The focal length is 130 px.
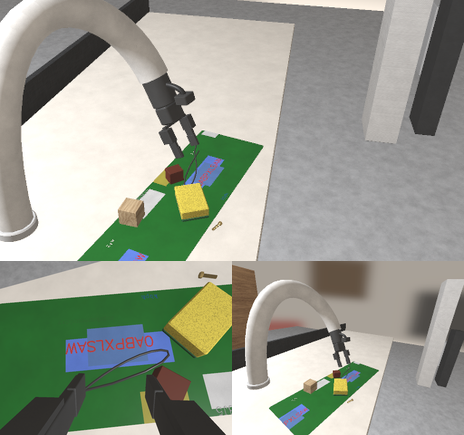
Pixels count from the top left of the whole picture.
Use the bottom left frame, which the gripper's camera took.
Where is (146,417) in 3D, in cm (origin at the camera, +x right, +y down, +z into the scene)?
(3.9, 9.1, 17.3)

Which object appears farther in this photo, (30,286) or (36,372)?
(30,286)

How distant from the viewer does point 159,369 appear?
0.162 m

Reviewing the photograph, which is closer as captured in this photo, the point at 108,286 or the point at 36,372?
the point at 36,372

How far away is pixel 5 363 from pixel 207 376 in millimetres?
291

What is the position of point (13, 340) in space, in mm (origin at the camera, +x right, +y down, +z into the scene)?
(-157, -13, 203)

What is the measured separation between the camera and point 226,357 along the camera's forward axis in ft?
0.638

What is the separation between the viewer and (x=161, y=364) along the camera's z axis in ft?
0.630

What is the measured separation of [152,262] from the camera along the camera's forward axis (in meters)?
0.244

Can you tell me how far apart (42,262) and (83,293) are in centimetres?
139.5

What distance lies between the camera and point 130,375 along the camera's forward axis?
0.617ft

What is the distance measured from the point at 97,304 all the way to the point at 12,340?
141mm

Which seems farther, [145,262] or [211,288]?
[145,262]

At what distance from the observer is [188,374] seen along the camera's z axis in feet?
0.617

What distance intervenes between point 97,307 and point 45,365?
0.395ft

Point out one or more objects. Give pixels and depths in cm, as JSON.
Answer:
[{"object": "bolt", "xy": [206, 275], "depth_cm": 22.7}, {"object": "sponge", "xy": [201, 321], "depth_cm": 17.9}, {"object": "block", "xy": [172, 382], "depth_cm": 15.3}]

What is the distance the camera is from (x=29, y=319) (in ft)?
0.698

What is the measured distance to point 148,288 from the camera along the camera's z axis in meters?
0.228
